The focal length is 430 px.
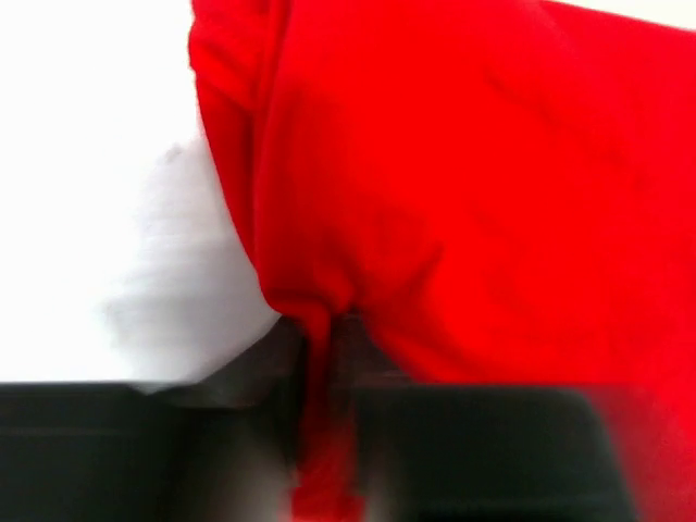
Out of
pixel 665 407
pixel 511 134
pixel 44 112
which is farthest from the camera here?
pixel 665 407

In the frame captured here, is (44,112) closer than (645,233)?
Yes

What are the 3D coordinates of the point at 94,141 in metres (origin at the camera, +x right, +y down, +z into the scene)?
(-0.071, -0.036, 0.122)

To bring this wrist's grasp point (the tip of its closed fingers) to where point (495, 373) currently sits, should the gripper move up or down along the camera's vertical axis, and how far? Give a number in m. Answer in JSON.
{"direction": "down", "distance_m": 0.022}

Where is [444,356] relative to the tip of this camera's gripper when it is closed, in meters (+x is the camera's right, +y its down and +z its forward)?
(0.042, 0.015, 0.001)

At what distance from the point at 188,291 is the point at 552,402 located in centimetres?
12.7

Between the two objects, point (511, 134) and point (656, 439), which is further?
point (656, 439)

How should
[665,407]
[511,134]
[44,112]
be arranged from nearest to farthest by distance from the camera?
[44,112], [511,134], [665,407]

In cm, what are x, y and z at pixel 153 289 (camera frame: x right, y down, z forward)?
(-6.1, 0.8, 13.9)

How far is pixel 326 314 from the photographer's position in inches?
5.36

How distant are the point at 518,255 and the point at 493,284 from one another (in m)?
0.013

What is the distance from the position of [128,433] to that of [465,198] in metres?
0.129

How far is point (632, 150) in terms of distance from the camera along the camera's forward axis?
0.467 feet

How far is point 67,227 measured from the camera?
0.128 meters

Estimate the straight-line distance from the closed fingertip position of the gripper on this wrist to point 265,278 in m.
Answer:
0.026

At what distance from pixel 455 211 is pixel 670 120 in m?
0.078

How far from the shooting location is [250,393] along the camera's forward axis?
73 millimetres

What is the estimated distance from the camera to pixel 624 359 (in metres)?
0.160

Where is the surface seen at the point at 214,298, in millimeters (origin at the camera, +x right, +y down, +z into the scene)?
(-42, 11, 144)

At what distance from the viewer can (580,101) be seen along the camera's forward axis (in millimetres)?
134

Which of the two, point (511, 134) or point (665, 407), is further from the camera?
point (665, 407)

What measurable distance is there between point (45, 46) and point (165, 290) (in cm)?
7.5

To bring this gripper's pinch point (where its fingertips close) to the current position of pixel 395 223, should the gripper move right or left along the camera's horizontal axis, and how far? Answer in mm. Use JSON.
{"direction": "right", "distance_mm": 23}

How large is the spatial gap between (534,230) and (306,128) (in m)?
0.084

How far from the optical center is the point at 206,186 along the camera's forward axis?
133 millimetres

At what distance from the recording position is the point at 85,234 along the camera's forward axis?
0.129 meters

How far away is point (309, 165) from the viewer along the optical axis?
131mm
